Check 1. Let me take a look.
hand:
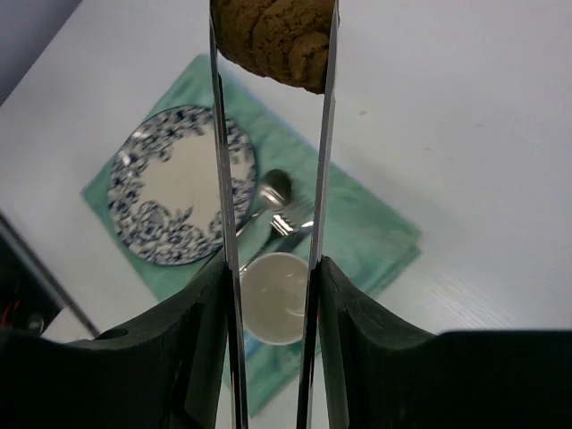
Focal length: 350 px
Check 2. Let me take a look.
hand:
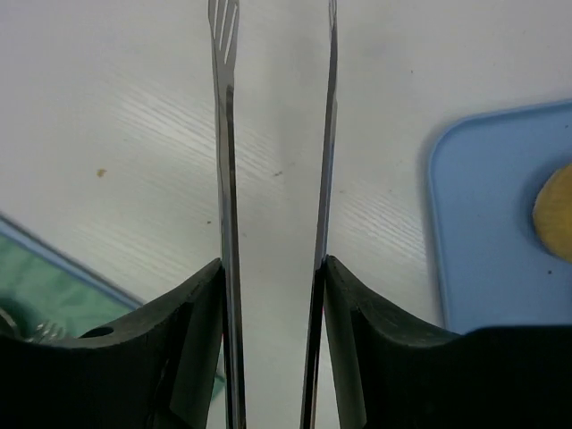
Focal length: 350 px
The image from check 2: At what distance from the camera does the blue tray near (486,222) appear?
24.7 centimeters
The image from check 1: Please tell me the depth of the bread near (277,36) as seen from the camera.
14.7 centimeters
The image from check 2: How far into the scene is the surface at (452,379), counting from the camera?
4.2 centimeters
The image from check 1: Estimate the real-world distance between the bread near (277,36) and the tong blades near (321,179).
27.4 centimeters
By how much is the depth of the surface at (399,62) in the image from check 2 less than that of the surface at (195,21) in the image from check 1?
27.4 centimeters
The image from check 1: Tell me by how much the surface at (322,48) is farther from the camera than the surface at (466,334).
11.1 centimeters
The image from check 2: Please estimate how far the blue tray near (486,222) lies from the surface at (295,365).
17.3 centimeters
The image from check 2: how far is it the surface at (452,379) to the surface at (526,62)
27.5 centimeters
